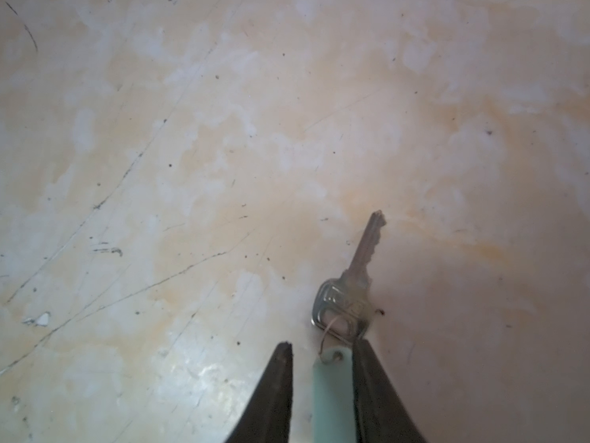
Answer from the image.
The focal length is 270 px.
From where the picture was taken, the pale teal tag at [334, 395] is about 106 mm away.
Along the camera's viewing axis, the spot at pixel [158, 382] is 129 mm out.
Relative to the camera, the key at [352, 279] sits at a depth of 114 mm.
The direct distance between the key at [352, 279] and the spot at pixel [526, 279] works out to 69 mm.
